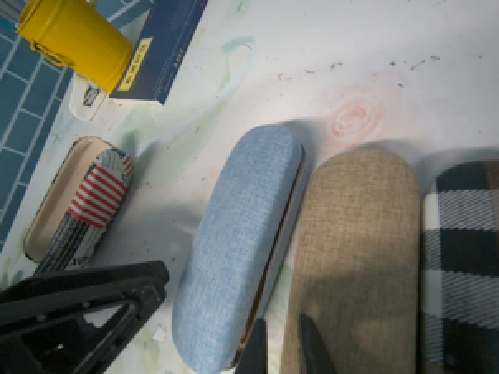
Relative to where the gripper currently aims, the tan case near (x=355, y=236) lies 37 millimetres to the right and 24 millimetres up.
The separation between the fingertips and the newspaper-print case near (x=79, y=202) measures 242 millimetres.
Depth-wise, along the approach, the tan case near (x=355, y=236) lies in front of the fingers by 27 millimetres.
